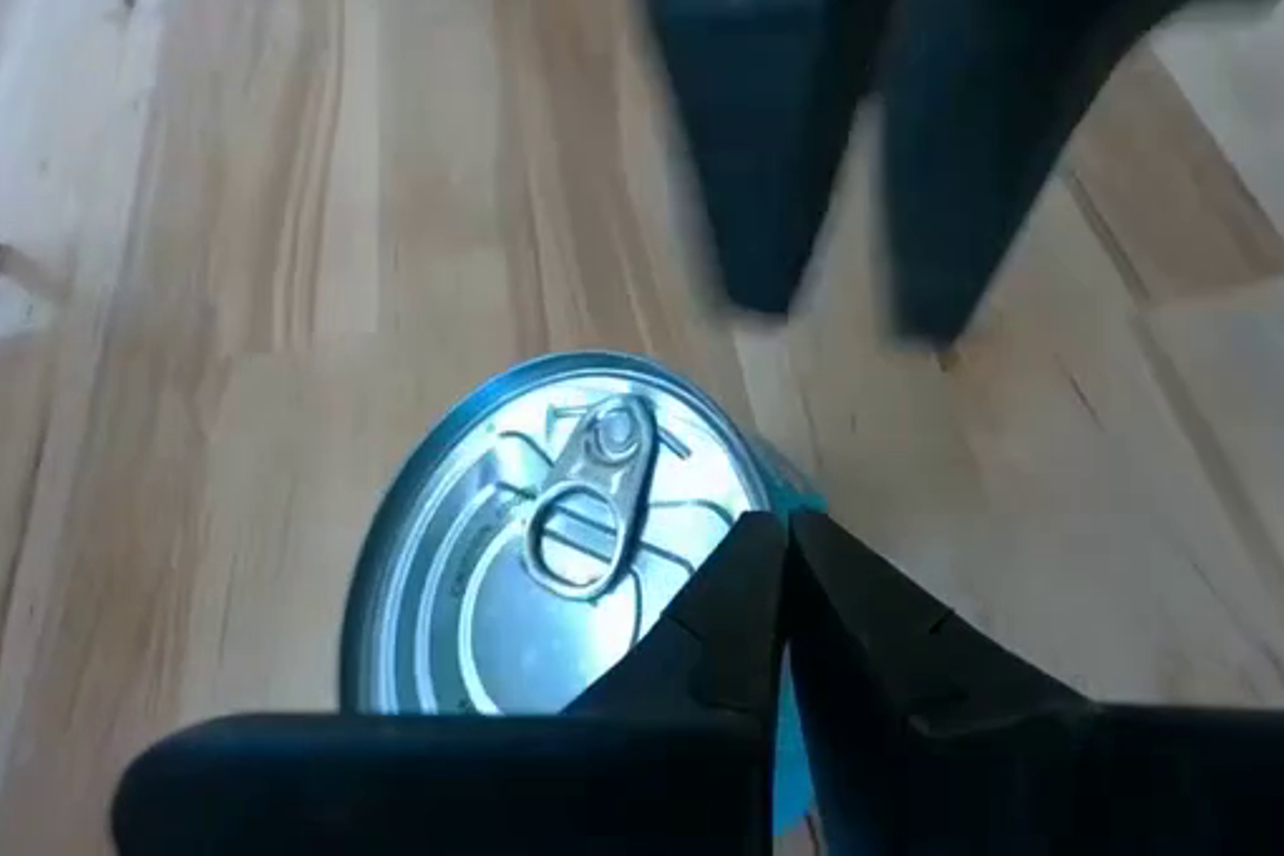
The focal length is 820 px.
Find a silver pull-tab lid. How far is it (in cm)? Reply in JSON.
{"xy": [610, 454], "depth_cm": 12.8}
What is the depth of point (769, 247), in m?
0.098
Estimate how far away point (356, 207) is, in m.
0.231
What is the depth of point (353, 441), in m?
0.196
